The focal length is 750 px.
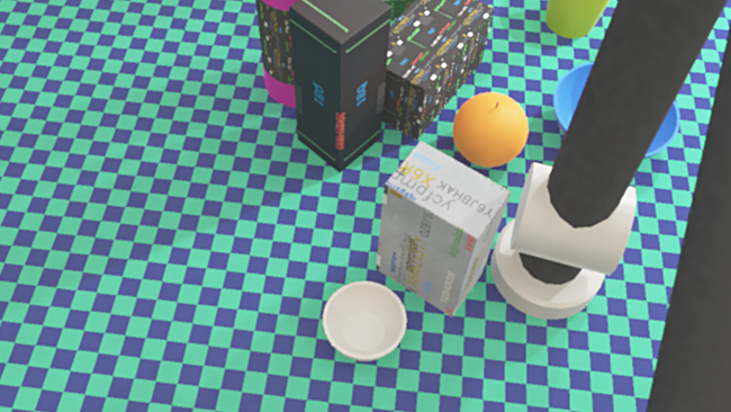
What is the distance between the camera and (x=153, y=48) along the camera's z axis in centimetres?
95.0

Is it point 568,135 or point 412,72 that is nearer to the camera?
point 568,135

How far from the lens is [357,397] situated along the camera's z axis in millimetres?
719

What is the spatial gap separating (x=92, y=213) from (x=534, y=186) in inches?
18.62

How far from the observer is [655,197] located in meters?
0.855

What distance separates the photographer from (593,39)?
3.233 feet

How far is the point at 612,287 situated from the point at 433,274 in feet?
0.679

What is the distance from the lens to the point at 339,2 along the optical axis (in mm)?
711

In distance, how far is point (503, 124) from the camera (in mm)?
810

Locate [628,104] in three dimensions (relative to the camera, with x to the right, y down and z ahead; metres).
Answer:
(0.192, -0.074, 0.549)

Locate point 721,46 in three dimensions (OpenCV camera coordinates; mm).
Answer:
(467, -209, 987)

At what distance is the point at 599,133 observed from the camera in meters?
0.580

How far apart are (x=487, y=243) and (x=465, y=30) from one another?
28.1 cm

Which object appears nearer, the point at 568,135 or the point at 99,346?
the point at 568,135

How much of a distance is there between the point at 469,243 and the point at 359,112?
0.224 meters

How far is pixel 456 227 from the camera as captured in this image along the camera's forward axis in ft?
2.096
